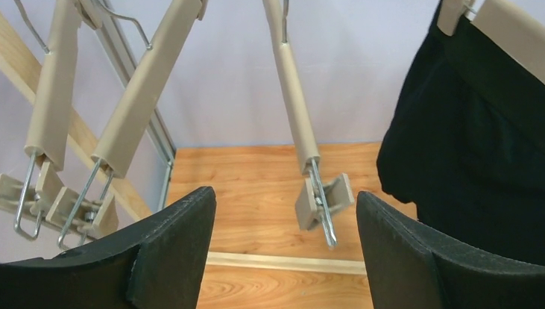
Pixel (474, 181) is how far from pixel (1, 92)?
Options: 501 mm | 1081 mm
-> 501 mm
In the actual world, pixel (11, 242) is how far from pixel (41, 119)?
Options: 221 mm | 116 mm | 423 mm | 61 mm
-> 221 mm
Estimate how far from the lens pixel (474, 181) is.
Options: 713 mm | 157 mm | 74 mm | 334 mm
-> 334 mm
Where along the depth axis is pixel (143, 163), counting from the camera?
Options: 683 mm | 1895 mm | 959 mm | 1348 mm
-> 683 mm
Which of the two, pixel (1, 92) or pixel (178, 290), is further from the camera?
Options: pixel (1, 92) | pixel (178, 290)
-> pixel (1, 92)
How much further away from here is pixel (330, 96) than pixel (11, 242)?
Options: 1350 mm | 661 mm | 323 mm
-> 323 mm
